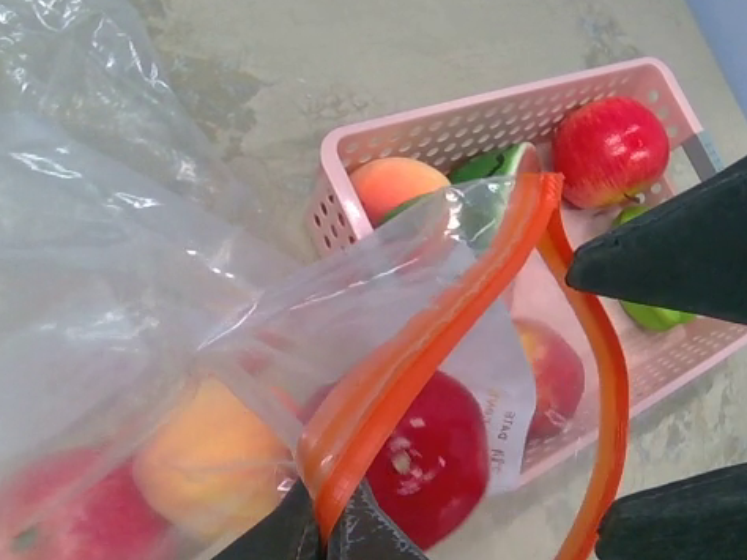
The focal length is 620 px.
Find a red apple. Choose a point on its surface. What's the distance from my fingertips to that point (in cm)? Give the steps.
Where the fingertips would meet: pixel (333, 470), depth ≈ 14.8 cm
Red apple: pixel (609, 147), depth ≈ 41.3 cm
Forward = object depth - fingertip depth = 41.3 - 14.8 = 26.5 cm
Right of the fingertips ≈ 17.2 cm
Down from the fingertips ≈ -17.3 cm
Total distance = √(forward² + right² + down²) = √(26.5² + 17.2² + (-17.3)²) = 36.0 cm
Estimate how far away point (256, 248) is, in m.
0.373
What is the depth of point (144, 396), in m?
0.312
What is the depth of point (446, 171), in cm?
41.9
